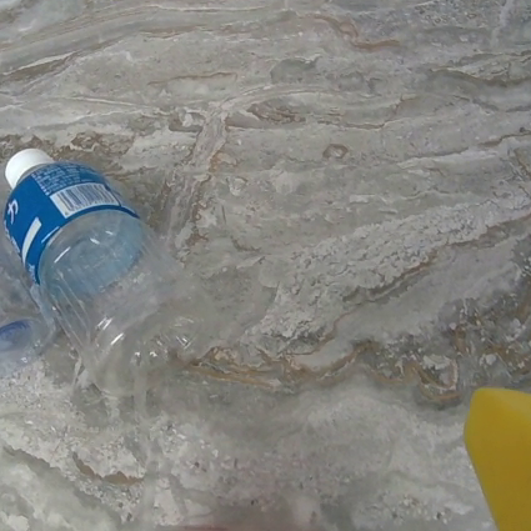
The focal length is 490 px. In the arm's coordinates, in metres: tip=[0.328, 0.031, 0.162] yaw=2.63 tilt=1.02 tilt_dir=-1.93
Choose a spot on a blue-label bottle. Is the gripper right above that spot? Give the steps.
Blue-label bottle: at (83, 263)
Going straight down, the gripper lands at: (308, 480)
Offset right in the image ≈ -0.100 m
Offset up in the image ≈ 0.101 m
Image right, in the arm's axes = (cos(yaw), sin(yaw)) = (cos(2.63), sin(2.63)) = (-0.872, 0.490)
Image up, in the arm's axes = (-sin(yaw), cos(yaw)) = (-0.490, -0.872)
Move = offset right · image right + offset up · image up = -0.100 · (-0.872, 0.490) + 0.101 · (-0.490, -0.872) = (0.038, -0.137) m
Target = tip + move = (0.328, 0.031) + (0.038, -0.137) = (0.366, -0.106) m
Distance to move = √(0.038² + (-0.137)²) = 0.142 m
Lined up (within 0.02 m)? 0.142 ≥ 0.02, so no
